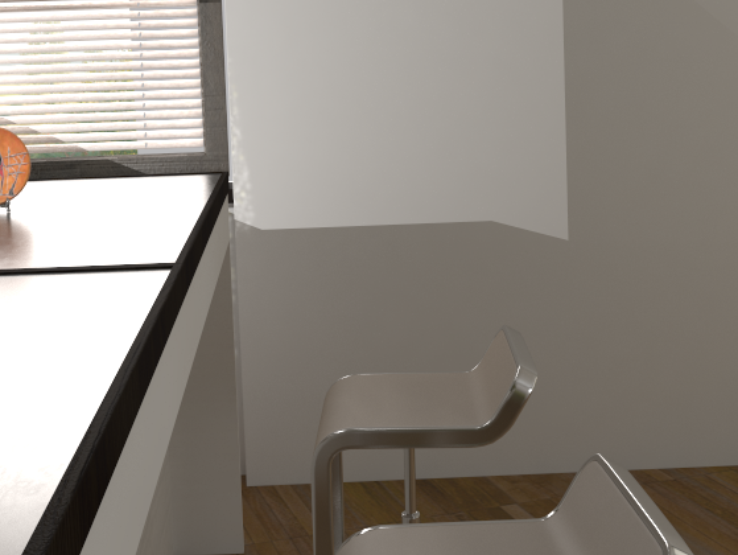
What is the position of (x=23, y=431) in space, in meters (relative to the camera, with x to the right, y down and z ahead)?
(-0.32, 0.14, 1.07)

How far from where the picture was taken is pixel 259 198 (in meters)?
3.85

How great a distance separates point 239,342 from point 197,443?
26.6 inches

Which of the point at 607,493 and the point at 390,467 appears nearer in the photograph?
the point at 607,493

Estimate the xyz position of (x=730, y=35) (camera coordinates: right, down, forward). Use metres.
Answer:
(1.18, -0.79, 3.85)

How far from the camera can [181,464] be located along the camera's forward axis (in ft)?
11.3

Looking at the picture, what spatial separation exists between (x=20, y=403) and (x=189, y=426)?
7.52 feet

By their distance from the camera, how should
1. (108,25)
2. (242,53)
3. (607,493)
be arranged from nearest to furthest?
(607,493) → (242,53) → (108,25)

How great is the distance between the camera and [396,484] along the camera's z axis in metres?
4.02

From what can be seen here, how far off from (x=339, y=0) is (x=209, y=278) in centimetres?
156

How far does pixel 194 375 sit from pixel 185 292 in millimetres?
1549

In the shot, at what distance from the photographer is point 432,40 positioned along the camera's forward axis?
379 centimetres

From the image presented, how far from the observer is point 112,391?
3.84 ft

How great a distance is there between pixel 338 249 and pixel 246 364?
0.50m

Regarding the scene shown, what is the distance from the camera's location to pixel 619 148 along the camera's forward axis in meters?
3.90

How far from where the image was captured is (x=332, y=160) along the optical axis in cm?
384

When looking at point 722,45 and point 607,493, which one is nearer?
point 607,493

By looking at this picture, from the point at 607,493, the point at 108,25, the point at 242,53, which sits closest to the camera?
the point at 607,493

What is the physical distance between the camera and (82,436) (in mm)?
1049

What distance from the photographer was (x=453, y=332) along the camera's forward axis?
398 cm

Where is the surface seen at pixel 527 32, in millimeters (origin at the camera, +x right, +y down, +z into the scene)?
(515, -798, 3805)

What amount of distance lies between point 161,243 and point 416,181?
1869 mm

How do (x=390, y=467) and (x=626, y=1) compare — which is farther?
(x=390, y=467)
